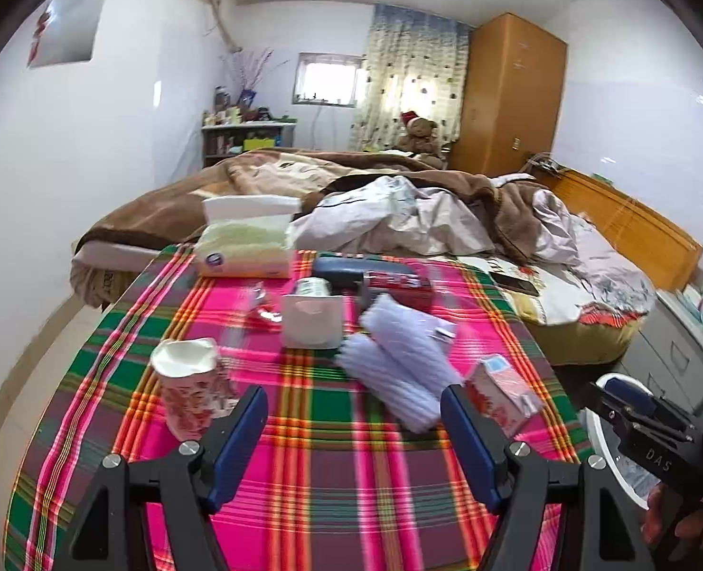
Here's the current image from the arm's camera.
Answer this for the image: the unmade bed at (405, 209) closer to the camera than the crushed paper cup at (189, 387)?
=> no
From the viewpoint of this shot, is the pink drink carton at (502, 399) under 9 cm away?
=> no
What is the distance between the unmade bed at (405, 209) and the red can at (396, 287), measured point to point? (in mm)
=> 477
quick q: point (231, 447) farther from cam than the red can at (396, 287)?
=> no
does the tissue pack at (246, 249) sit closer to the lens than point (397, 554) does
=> no
